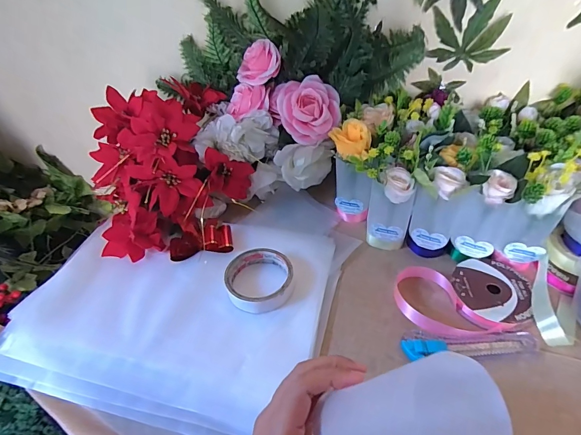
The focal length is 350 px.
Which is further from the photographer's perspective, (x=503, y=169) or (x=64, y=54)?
(x=64, y=54)

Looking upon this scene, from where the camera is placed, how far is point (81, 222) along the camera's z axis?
1047 mm

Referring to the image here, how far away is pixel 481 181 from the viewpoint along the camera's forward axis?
0.407 metres

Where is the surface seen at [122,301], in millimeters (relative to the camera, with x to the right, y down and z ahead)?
(-218, 109, 454)

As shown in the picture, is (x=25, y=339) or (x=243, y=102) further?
(x=243, y=102)

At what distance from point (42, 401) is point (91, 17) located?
36.82 inches

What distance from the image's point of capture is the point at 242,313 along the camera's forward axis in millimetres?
428

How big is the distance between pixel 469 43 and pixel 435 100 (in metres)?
0.094

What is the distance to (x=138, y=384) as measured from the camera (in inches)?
14.76

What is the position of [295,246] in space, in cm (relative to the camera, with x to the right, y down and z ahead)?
(0.8, 4.3, 51.0)

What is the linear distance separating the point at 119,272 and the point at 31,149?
0.799 metres

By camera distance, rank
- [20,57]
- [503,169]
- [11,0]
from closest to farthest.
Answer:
[503,169] → [11,0] → [20,57]

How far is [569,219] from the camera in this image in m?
0.433

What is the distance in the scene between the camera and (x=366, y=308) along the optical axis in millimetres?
432

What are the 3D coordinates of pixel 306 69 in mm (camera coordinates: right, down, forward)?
(25, -228, 535)

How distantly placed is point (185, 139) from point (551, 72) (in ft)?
1.740

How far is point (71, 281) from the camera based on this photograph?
47.3 cm

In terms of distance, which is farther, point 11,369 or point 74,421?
point 74,421

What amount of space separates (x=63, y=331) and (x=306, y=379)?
1.116 ft

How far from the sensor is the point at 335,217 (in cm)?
56.5

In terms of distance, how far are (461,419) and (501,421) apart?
0.018 m

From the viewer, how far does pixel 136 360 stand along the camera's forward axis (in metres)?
0.389

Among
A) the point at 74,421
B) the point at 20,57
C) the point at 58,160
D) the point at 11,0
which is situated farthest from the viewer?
the point at 58,160
